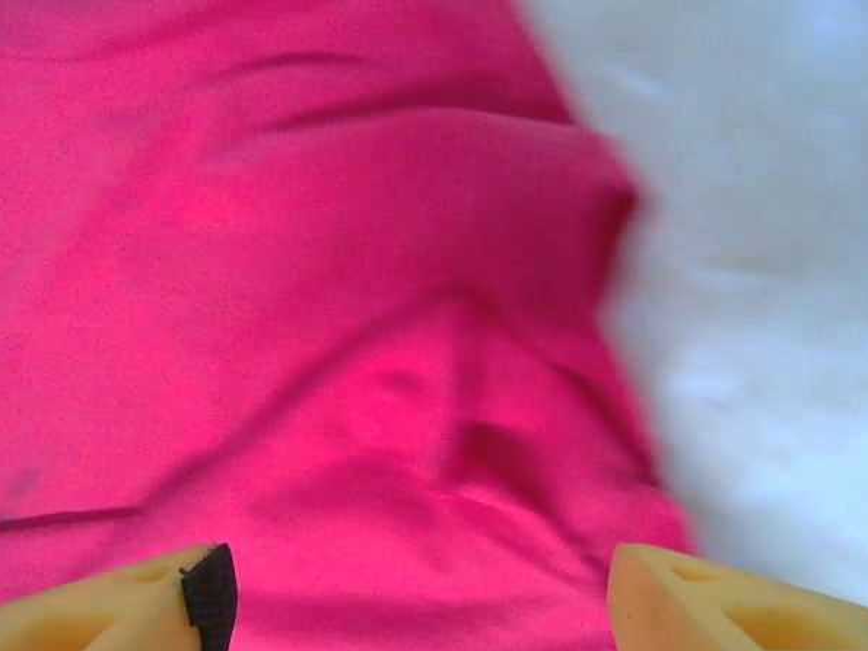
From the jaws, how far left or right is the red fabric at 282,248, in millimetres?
44 millimetres left

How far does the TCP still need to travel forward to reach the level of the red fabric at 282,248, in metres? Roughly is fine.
0.12 metres

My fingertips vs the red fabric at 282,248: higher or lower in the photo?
lower

